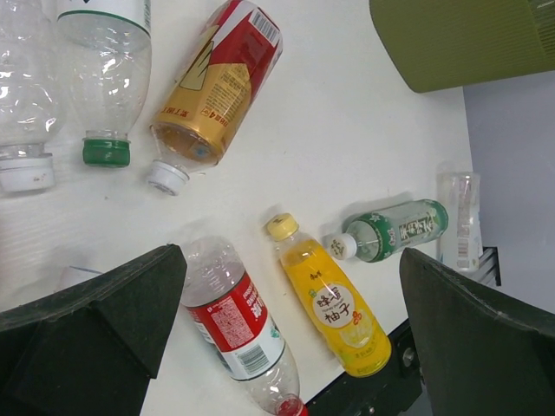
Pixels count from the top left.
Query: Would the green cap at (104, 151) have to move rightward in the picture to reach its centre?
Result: Yes
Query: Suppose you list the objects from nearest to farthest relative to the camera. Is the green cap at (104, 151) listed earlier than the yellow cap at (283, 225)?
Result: Yes
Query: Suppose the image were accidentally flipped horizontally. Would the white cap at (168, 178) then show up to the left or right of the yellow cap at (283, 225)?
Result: Right
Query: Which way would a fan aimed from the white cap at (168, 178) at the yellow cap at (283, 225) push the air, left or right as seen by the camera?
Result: Right
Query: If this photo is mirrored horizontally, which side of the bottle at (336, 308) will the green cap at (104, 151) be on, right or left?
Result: Right
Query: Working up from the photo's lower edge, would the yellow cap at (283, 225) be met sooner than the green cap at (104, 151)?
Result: Yes
